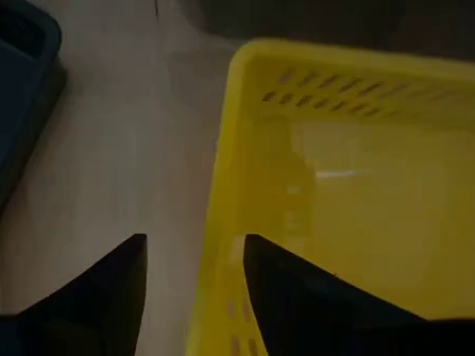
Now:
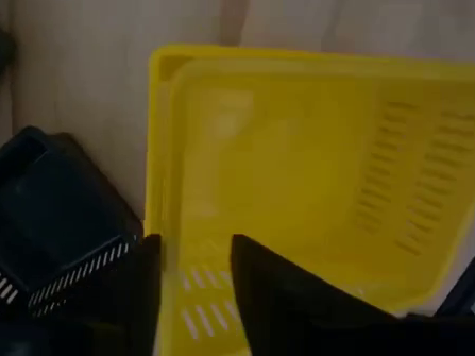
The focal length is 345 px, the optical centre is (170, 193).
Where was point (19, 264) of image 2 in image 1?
out of view
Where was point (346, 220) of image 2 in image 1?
out of view
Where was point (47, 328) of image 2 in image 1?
on the gripper
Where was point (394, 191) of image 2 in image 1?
out of view
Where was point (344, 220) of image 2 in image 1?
out of view
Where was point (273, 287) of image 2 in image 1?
on the gripper
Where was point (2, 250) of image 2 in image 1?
out of view
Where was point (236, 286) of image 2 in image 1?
on the gripper
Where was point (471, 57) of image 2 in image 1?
out of view
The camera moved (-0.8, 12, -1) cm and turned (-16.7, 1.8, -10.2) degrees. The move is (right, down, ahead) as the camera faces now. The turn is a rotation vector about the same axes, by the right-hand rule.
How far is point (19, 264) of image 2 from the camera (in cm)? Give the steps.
In image 1: out of view, so can't triangulate
Depth ≈ 28.0 cm
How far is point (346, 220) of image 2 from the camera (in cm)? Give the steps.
In image 1: out of view, so can't triangulate
Depth ≈ 20.9 cm
